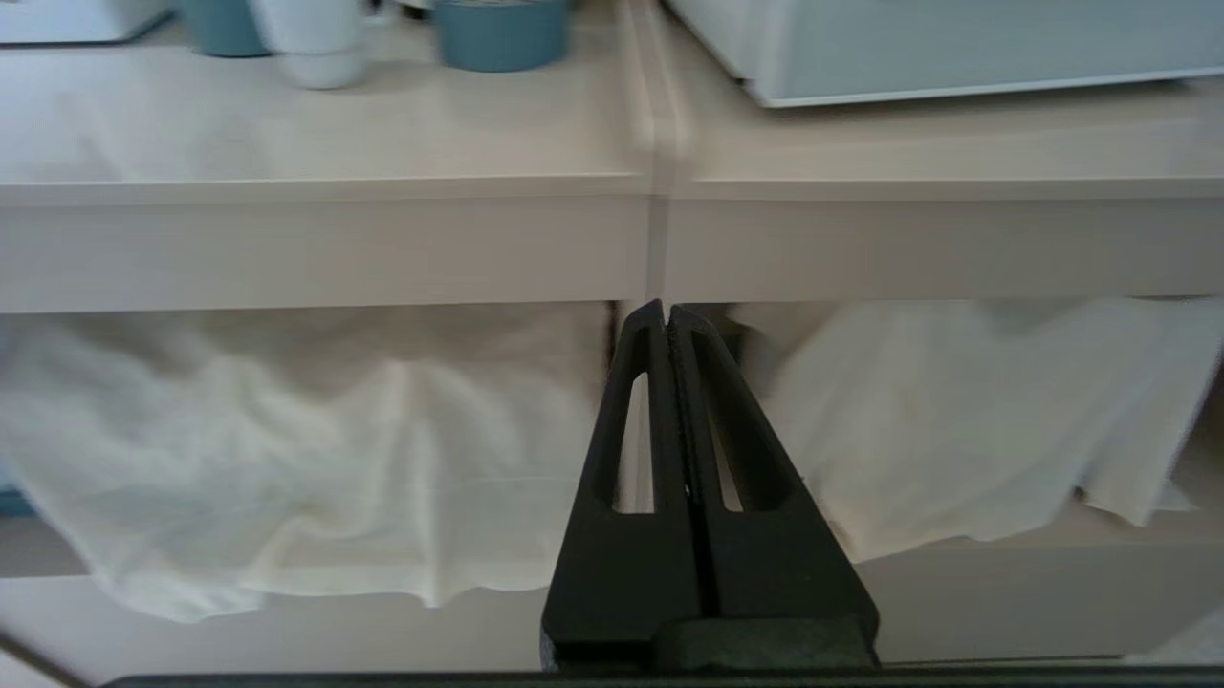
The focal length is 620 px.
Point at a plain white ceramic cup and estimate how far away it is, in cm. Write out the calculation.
Pixel: (312, 30)
Opposite edges: (267, 44), (366, 44)
Apparent span = 366 - 267 = 99 px
True span ≈ 7.0 cm
Distance from the camera = focal length × true span / apparent span = 620 × 7.0 / 99 = 43.8 cm
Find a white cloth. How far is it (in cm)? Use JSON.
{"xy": [316, 450], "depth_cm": 68.4}
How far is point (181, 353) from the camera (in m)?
0.685
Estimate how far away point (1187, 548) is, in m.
0.773
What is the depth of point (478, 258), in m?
0.422
